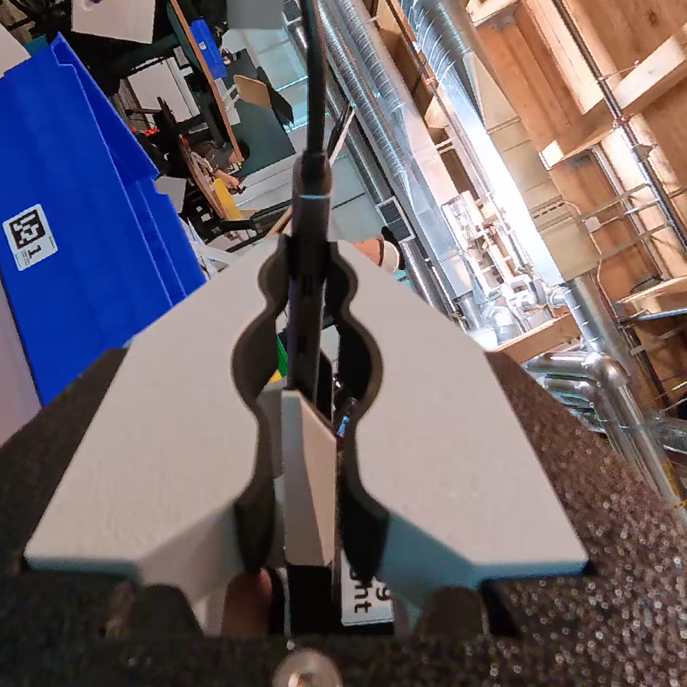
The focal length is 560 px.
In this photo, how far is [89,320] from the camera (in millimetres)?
350

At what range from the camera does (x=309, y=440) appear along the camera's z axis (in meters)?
0.165

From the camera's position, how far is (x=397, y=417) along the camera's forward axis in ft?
0.278

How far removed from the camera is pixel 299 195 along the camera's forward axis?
123mm

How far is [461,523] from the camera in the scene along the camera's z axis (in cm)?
7.1

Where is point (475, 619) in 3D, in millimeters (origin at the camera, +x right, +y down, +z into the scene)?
(13, 28, 62)

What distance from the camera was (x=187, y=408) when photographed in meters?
0.084

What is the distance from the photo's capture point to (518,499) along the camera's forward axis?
75 millimetres

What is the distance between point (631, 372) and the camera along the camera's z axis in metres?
3.849

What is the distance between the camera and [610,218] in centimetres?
429.4

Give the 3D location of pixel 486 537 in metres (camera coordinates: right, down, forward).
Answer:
(0.017, 0.023, 0.070)
